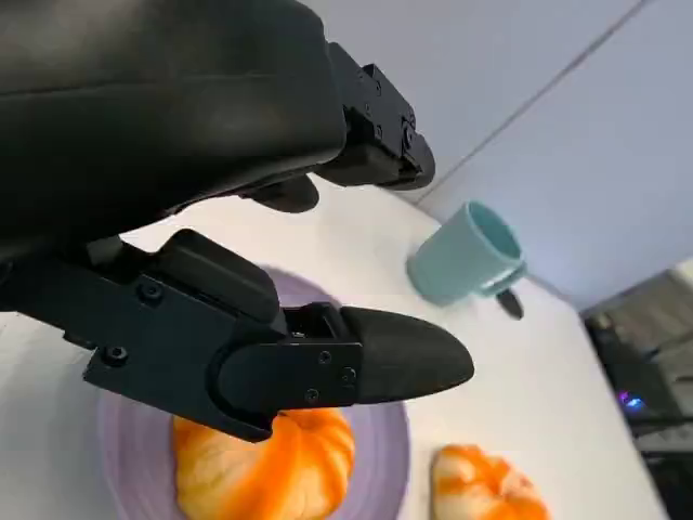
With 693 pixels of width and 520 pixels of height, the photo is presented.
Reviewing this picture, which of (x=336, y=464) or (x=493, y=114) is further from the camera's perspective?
(x=493, y=114)

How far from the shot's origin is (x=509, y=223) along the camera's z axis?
53.6 centimetres

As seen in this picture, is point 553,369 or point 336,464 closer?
point 336,464

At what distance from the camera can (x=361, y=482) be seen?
0.264 m

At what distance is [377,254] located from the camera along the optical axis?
0.424 m

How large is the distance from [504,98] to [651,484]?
464 mm

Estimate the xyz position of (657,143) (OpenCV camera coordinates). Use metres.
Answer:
(0.318, -0.124, 0.439)

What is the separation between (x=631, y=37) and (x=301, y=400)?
433 millimetres

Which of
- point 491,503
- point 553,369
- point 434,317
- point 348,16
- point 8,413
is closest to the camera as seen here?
point 8,413

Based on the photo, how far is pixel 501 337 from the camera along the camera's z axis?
470mm

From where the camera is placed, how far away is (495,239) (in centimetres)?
41.5

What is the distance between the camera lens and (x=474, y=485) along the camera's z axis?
0.936 ft

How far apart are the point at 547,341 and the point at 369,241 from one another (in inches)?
10.64

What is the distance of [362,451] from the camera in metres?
0.278

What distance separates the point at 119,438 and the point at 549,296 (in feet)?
1.848

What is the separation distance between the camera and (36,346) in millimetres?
208

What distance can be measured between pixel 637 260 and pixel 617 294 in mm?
72

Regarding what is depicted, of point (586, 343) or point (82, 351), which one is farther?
point (586, 343)

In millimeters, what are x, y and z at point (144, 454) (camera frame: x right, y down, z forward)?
(-101, 94, 205)

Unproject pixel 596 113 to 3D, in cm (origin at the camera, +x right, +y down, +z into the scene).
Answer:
(24.2, -14.8, 42.0)

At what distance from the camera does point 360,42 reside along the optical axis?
0.380m

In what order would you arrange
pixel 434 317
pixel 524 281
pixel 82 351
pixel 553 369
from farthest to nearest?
pixel 524 281 > pixel 553 369 > pixel 434 317 > pixel 82 351

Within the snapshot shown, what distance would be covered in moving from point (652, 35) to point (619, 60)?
0.028 metres
